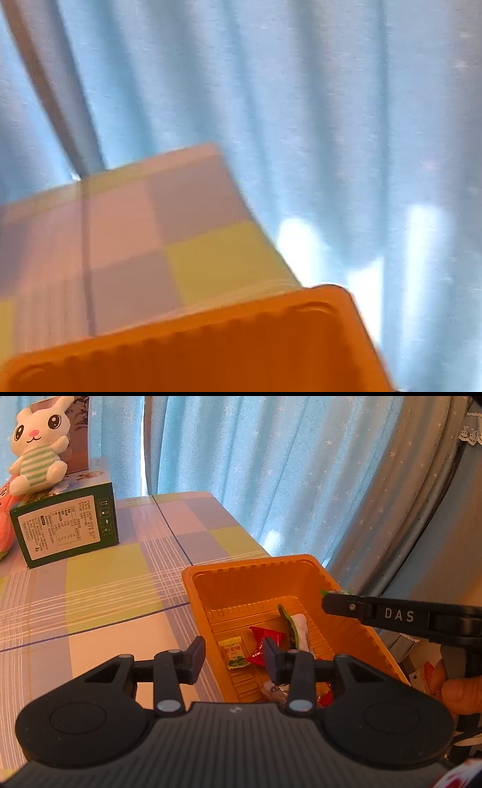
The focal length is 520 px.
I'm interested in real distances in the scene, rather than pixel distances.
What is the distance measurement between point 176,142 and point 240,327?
1.615ft

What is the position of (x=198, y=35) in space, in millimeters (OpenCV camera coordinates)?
(-49, -208, 656)

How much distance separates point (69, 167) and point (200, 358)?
0.48 meters

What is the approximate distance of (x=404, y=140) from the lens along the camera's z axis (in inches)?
29.08

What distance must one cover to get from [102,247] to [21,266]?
0.296 ft

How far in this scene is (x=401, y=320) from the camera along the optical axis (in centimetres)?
91.5

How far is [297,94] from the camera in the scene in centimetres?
70.1

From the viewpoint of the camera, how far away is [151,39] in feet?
2.26

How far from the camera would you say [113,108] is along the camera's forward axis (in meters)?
0.73

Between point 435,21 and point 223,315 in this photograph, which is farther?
point 435,21

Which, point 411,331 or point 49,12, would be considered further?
point 411,331

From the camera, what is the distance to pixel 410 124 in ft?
2.38

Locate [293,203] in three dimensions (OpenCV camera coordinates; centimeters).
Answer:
(7.7, 0.9, 77.9)

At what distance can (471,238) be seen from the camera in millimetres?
786

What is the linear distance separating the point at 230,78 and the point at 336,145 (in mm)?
170

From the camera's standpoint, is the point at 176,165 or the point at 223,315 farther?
the point at 176,165

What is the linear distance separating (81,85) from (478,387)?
0.87m

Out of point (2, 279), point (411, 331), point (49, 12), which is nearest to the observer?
point (2, 279)

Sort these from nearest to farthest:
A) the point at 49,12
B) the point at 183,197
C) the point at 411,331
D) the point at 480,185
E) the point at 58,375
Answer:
1. the point at 58,375
2. the point at 183,197
3. the point at 49,12
4. the point at 480,185
5. the point at 411,331

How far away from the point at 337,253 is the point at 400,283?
150 millimetres

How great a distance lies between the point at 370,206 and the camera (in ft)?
2.54

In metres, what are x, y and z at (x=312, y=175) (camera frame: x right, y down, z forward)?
(0.101, -0.031, 0.753)

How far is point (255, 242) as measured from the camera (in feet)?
1.53
